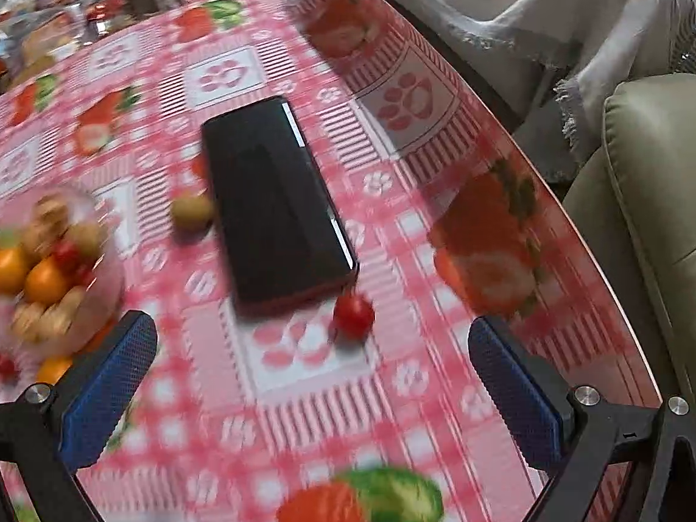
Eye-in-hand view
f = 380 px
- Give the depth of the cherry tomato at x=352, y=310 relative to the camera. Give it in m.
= 0.182
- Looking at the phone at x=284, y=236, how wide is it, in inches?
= 2.8
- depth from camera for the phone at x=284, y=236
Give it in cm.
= 21.8
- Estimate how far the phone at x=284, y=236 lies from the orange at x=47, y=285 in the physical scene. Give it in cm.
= 15.6
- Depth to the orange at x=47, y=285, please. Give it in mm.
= 191
